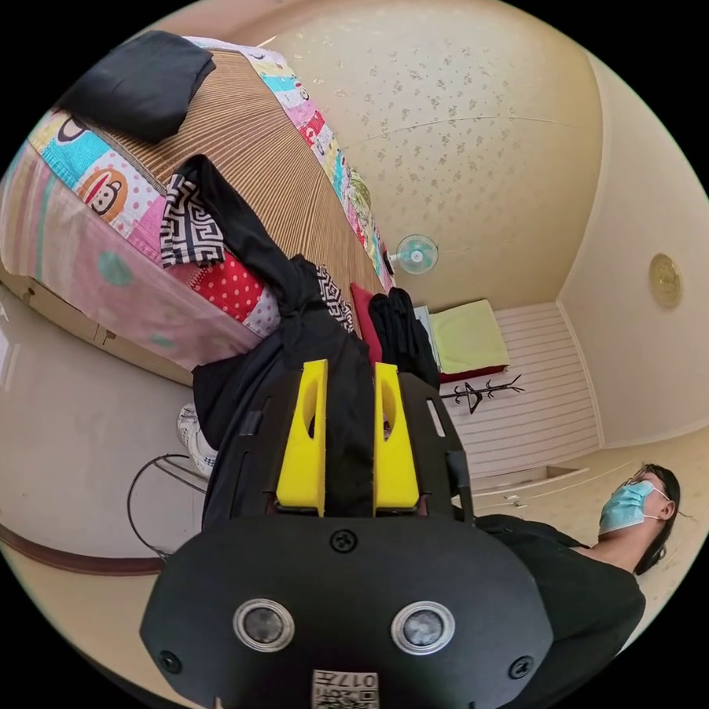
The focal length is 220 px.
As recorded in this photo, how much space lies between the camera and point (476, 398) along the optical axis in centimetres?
280.2

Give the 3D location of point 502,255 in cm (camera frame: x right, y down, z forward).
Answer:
(186.8, -127.4, 231.0)

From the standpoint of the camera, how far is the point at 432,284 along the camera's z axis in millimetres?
2877

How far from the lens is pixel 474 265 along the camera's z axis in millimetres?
2511

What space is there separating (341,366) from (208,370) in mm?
390

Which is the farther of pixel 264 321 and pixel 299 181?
pixel 299 181

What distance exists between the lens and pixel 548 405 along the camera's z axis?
2.41 meters

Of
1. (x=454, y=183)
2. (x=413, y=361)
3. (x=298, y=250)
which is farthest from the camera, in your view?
(x=454, y=183)

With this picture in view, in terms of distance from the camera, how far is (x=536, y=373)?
2630 mm

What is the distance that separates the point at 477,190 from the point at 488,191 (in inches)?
4.88

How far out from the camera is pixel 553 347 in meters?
2.64

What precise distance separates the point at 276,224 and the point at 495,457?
133.69 inches

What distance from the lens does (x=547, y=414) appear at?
7.791 ft

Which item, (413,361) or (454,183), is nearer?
(413,361)

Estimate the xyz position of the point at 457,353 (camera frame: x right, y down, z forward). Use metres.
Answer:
(1.436, -0.028, 2.931)

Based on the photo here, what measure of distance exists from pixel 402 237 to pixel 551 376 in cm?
288.3

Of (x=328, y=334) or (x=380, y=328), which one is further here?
(x=380, y=328)

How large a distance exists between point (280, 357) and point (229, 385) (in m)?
0.17

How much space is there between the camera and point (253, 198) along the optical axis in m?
0.43

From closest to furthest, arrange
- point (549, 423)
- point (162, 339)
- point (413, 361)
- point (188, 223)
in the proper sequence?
1. point (188, 223)
2. point (162, 339)
3. point (413, 361)
4. point (549, 423)

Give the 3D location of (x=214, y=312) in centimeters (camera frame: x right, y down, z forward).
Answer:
(-26.6, -8.3, 37.1)

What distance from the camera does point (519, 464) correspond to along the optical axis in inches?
91.16

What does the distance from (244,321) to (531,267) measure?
3.51 m
